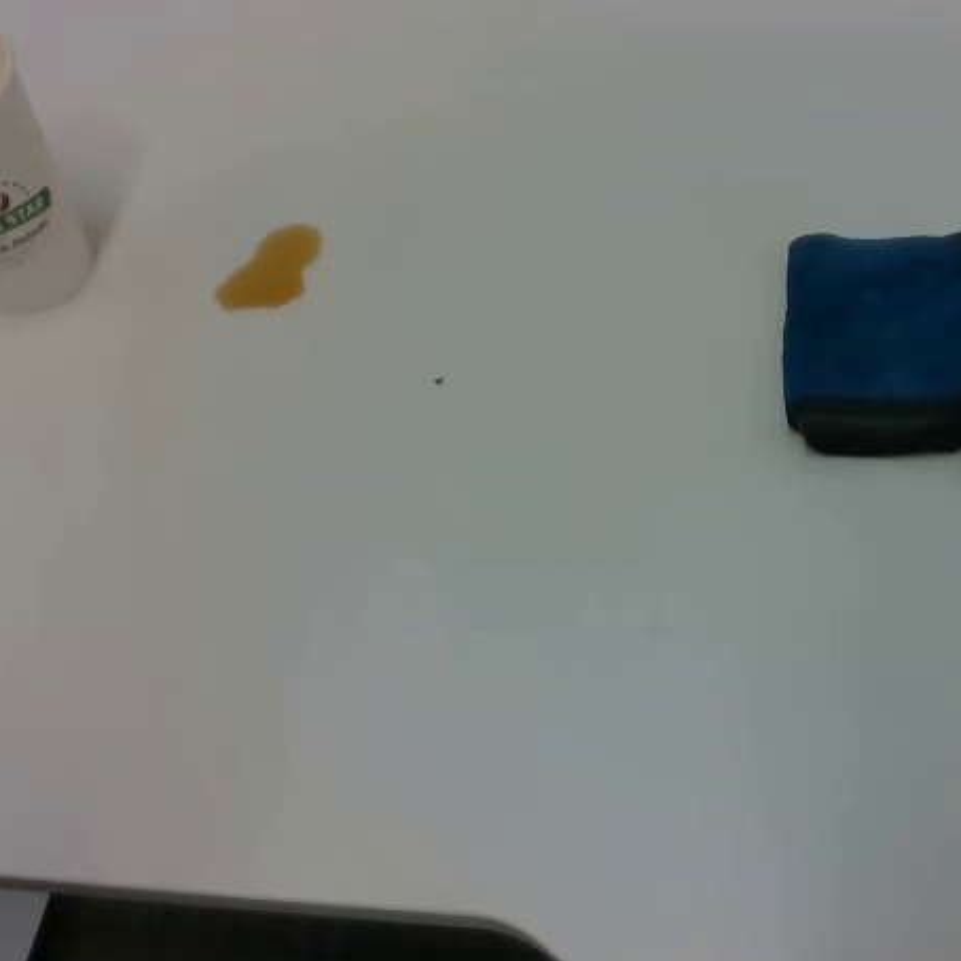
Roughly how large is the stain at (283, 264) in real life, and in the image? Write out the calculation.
Real span ≈ 5.7 cm
Edges: (244, 308), (317, 228)
Span in the image = √((317 - 244)² + (308 - 228)²) = 108 px
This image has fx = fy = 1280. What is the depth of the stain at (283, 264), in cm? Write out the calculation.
Depth = focal length · real span / span in the image = 1280 · 5.7 / 108 = 67.6 cm
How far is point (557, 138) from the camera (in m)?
0.676
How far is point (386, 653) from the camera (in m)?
0.524
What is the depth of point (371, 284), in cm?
62.9
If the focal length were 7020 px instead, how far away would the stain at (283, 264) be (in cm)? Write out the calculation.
Depth = focal length · real span / span in the image = 7020 · 5.7 / 108 = 370.5 cm
